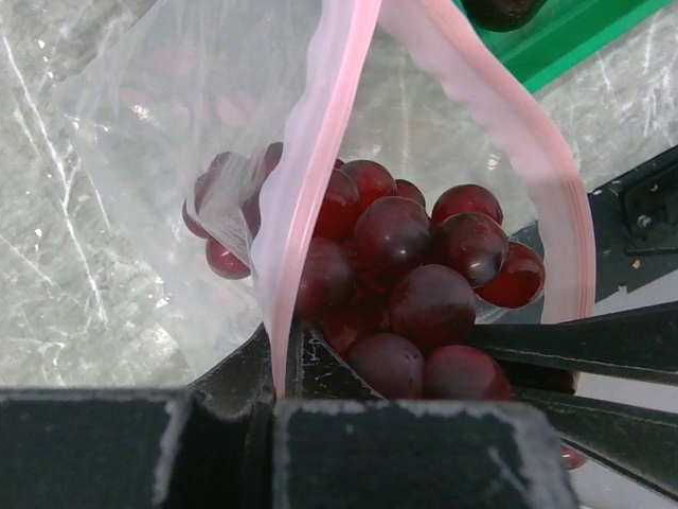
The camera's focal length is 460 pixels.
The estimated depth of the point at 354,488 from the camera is 0.030 m.
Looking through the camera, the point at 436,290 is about 0.107 m away.
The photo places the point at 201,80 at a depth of 0.331 m.
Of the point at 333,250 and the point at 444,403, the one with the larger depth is the point at 333,250.
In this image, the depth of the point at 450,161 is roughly 0.404 m.
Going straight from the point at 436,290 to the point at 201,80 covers 0.289 m.
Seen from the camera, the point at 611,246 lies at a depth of 0.460 m.
